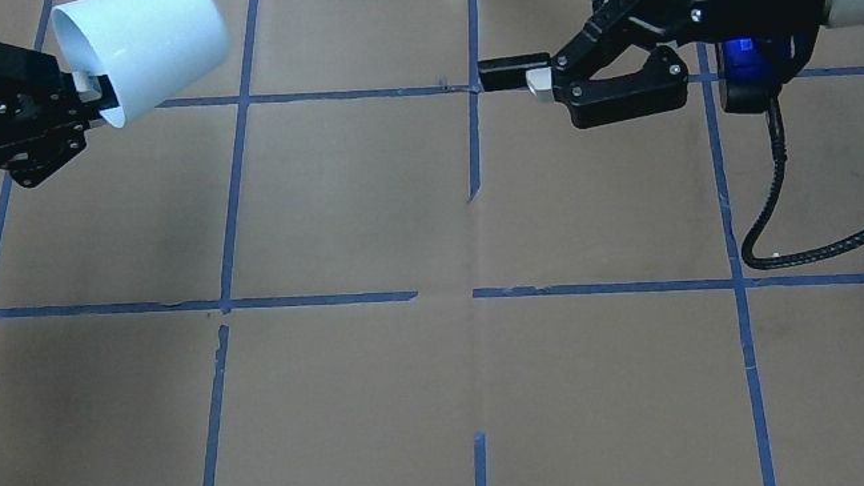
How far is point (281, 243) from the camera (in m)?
0.916
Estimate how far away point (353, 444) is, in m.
0.830
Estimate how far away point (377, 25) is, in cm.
103.1
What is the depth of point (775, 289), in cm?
87.0
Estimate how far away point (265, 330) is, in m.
0.879
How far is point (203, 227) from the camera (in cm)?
93.1
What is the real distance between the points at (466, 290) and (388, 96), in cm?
24.5
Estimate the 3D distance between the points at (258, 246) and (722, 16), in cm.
57.1
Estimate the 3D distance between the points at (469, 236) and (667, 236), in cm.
19.2
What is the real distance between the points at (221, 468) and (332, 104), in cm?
39.8
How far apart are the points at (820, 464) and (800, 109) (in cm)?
37.0
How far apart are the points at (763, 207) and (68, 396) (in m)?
0.685
